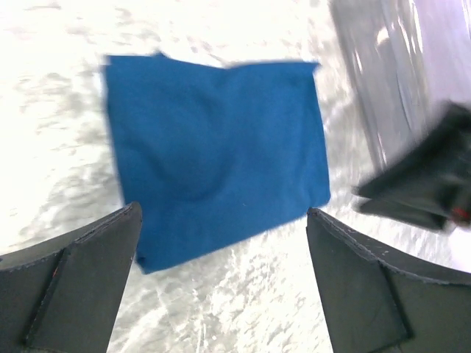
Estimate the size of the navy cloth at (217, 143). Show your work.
True size ≈ 18.8 cm
Edges: (209, 67), (229, 244)
Size in the image = √((229 − 209)² + (244 − 67)²) = 178 px
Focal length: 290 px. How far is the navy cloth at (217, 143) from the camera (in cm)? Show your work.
Depth = focal length × true size ÷ size in the image = 290 × 18.8 ÷ 178 = 30.6 cm
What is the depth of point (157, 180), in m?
0.267
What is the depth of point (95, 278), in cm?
10.2
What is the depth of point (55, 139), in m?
0.234
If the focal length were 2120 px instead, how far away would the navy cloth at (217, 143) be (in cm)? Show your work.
Depth = focal length × true size ÷ size in the image = 2120 × 18.8 ÷ 178 = 223.9 cm
